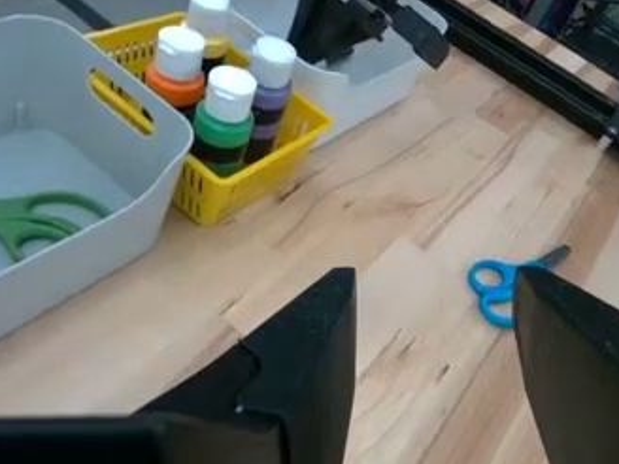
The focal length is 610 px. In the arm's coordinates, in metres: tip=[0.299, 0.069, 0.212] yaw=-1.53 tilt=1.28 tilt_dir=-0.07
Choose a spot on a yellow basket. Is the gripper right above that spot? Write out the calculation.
Yellow basket: pixel (210, 195)
Spot straight below the gripper: below the image
Offset right in the image ≈ -0.061 m
Offset up in the image ≈ 0.210 m
Image right, in the arm's axes = (cos(yaw), sin(yaw)) = (cos(-1.53), sin(-1.53)) = (0.041, -0.999)
Image up, in the arm's axes = (-sin(yaw), cos(yaw)) = (0.999, 0.041)
Move = offset right × image right + offset up × image up = -0.061 × (0.041, -0.999) + 0.210 × (0.999, 0.041) = (0.207, 0.070) m
New position = tip + move = (0.299, 0.069) + (0.207, 0.070) = (0.506, 0.139) m
Distance to move = √(0.207² + 0.070²) = 0.219 m
Lined up (within 0.02 m)? 0.219 ≥ 0.02, so no
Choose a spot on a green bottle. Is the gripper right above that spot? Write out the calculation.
Green bottle: pixel (223, 125)
Spot straight below the gripper: below the image
Offset right in the image ≈ -0.064 m
Offset up in the image ≈ 0.225 m
Image right, in the arm's axes = (cos(yaw), sin(yaw)) = (cos(-1.53), sin(-1.53)) = (0.041, -0.999)
Image up, in the arm's axes = (-sin(yaw), cos(yaw)) = (0.999, 0.041)
Move = offset right × image right + offset up × image up = -0.064 × (0.041, -0.999) + 0.225 × (0.999, 0.041) = (0.222, 0.073) m
New position = tip + move = (0.299, 0.069) + (0.222, 0.073) = (0.521, 0.142) m
Distance to move = √(0.222² + 0.073²) = 0.234 m
Lined up (within 0.02 m)? 0.234 ≥ 0.02, so no
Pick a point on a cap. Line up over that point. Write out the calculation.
Cap: pixel (274, 53)
Spot straight below the gripper: below the image
Offset right in the image ≈ -0.049 m
Offset up in the image ≈ 0.277 m
Image right, in the arm's axes = (cos(yaw), sin(yaw)) = (cos(-1.53), sin(-1.53)) = (0.041, -0.999)
Image up, in the arm's axes = (-sin(yaw), cos(yaw)) = (0.999, 0.041)
Move = offset right × image right + offset up × image up = -0.049 × (0.041, -0.999) + 0.277 × (0.999, 0.041) = (0.275, 0.060) m
New position = tip + move = (0.299, 0.069) + (0.275, 0.060) = (0.574, 0.129) m
Distance to move = √(0.275² + 0.060²) = 0.281 m
Already lined up (within 0.02 m)? 0.281 ≥ 0.02, so no
